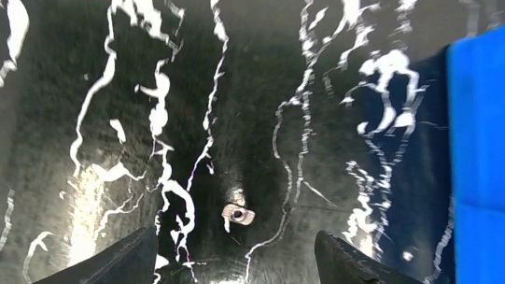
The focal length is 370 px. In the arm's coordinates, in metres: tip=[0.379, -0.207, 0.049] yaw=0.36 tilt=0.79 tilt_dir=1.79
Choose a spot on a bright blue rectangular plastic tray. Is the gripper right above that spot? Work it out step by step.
Bright blue rectangular plastic tray: at (493, 67)
Spot straight below the gripper: (226, 227)
Offset right in the image ≈ 0.117 m
Offset up in the image ≈ 0.078 m
Image right, in the arm's axes = (cos(yaw), sin(yaw)) = (cos(0.36), sin(0.36)) = (0.936, 0.352)
Image up, in the arm's axes = (-sin(yaw), cos(yaw)) = (-0.352, 0.936)
Move = offset right * image right + offset up * image up = 0.117 * (0.936, 0.352) + 0.078 * (-0.352, 0.936) = (0.082, 0.114) m
Target = tip + move = (0.379, -0.207) + (0.082, 0.114) = (0.461, -0.093) m
Length of the move = sqrt(0.082^2 + 0.114^2) = 0.140 m
Lined up (within 0.02 m)? 0.140 >= 0.02, so no
